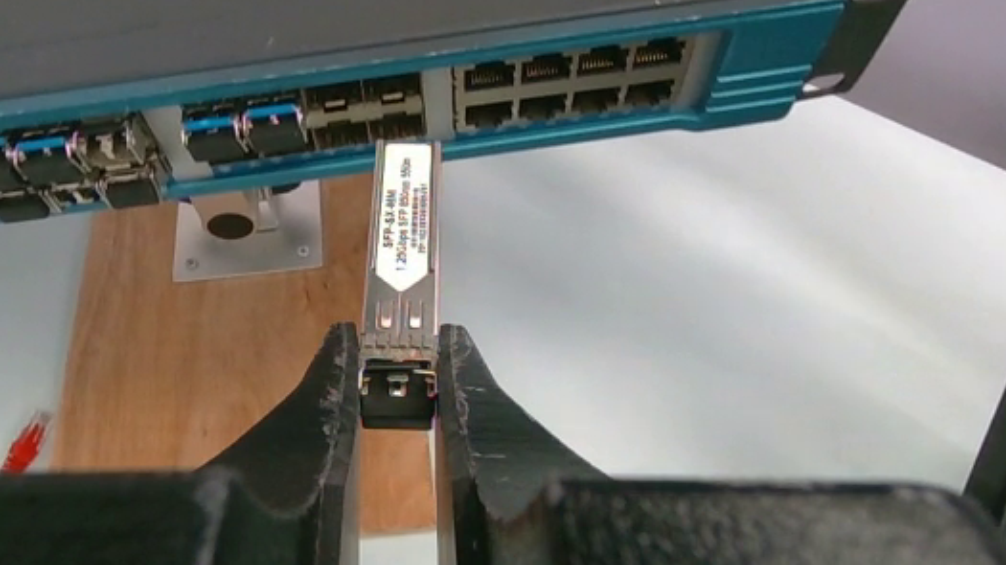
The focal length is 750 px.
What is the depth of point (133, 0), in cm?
18.5
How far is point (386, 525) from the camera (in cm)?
41.0
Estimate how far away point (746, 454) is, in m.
0.430
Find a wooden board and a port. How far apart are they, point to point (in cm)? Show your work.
Wooden board: at (173, 366), depth ≈ 46.0 cm
Port: at (600, 60), depth ≈ 18.6 cm
Offset in the image plane ≈ 22.7 cm
Depth offset = 46.0 − 18.6 = 27.4 cm
Straight-line distance = √(offset in the image plane² + depth offset²) = √(22.7² + 27.4²) = 35.6 cm
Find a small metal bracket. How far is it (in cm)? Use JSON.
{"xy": [868, 20], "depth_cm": 18.4}
